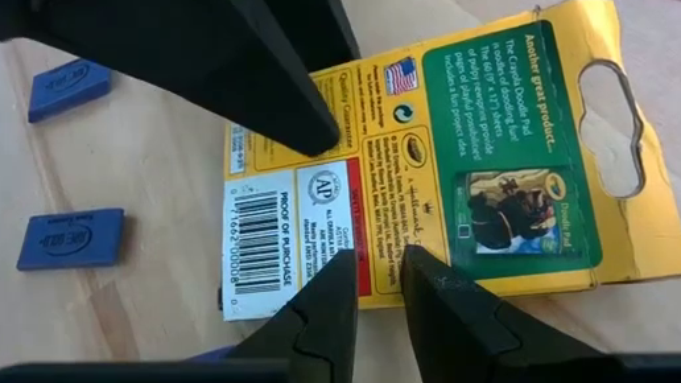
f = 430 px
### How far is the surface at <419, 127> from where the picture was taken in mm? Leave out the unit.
113

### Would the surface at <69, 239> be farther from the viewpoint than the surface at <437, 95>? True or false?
True.

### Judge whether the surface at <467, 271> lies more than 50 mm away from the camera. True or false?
True.

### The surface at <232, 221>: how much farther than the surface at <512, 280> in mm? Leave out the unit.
28

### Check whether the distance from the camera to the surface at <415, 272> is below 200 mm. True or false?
True.

